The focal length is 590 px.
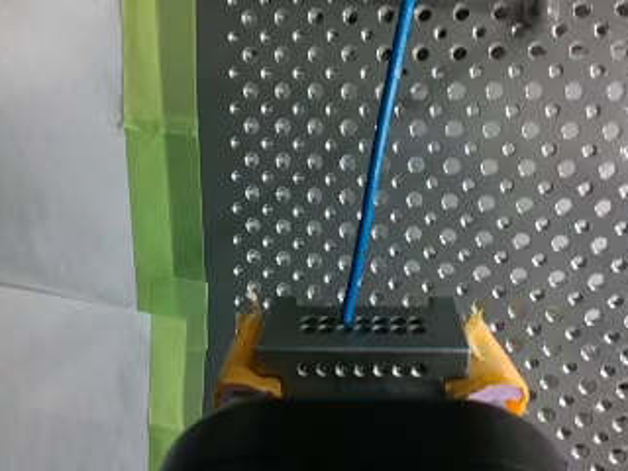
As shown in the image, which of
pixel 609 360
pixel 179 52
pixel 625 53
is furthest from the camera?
pixel 179 52

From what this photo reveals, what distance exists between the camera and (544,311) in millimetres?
321

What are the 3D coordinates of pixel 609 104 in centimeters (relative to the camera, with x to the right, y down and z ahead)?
(15.0, -6.7, 29.5)

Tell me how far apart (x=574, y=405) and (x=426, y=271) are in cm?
11.2

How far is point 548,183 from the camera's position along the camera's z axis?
0.312m

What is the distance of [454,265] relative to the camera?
333 millimetres

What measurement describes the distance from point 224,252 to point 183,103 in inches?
3.71

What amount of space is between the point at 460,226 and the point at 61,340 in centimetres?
29.2

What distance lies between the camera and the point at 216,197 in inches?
14.66

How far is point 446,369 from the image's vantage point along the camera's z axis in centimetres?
11.0

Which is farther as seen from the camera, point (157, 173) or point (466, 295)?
point (157, 173)

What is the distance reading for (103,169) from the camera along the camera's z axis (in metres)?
0.395

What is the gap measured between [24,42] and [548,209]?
1.120 ft

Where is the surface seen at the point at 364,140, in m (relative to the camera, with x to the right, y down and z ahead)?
(0.029, -0.054, 0.338)

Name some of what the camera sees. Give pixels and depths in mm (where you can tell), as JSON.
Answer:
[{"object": "small dark-grey block connector", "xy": [367, 334], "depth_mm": 115}, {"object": "thin blue cable", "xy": [377, 177]}, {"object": "perforated metal table", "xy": [625, 244], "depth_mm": 303}]

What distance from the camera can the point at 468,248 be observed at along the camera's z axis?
0.329 m

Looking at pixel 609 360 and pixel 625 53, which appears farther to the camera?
pixel 609 360

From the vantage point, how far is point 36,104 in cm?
40.4
